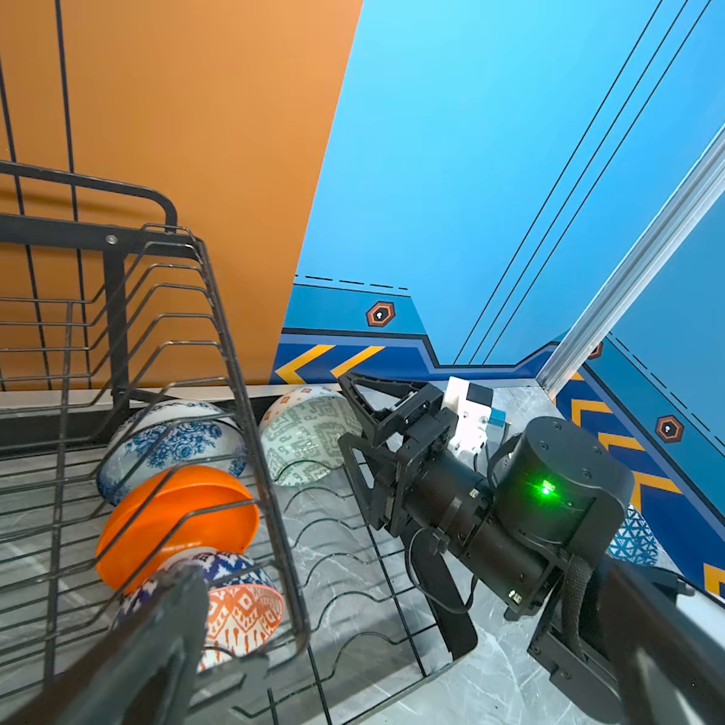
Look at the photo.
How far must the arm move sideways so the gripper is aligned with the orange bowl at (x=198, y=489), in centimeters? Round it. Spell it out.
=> Left: sixteen centimetres.
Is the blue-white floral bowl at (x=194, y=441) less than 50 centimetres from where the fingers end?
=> Yes.
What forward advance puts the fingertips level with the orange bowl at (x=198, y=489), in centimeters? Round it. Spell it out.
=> Eighteen centimetres.
